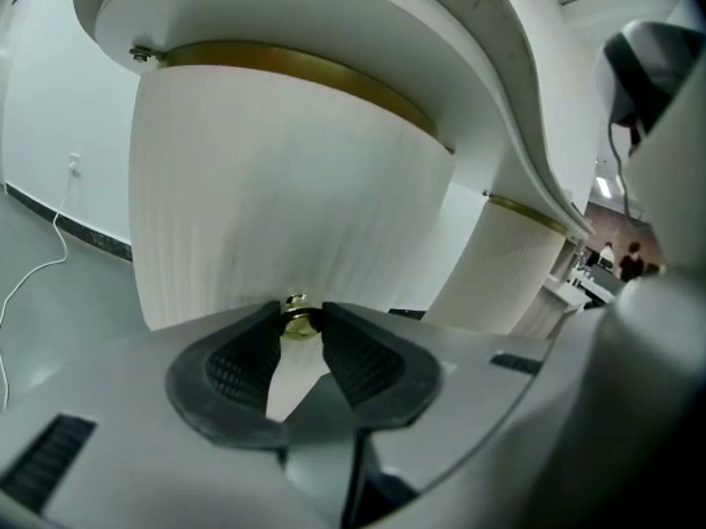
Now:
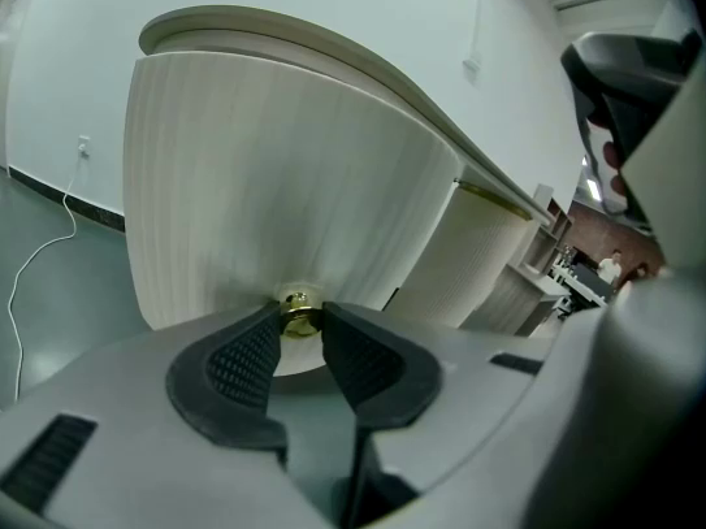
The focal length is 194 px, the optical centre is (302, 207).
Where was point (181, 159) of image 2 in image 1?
moved
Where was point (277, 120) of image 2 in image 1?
moved
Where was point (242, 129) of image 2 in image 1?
moved
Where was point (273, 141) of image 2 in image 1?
moved
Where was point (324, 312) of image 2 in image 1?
on the gripper
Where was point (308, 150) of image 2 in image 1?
moved
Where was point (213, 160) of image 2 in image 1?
moved
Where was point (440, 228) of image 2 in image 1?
[471, 249]
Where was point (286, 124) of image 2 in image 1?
moved
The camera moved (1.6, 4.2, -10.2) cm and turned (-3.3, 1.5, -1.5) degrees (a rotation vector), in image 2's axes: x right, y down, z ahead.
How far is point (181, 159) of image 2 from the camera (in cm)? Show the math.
Same point in image 1: it moved, so can't triangulate
Estimated depth ≈ 8.7 cm
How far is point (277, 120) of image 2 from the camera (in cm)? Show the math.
Same point in image 1: it moved, so can't triangulate
Estimated depth ≈ 8.7 cm
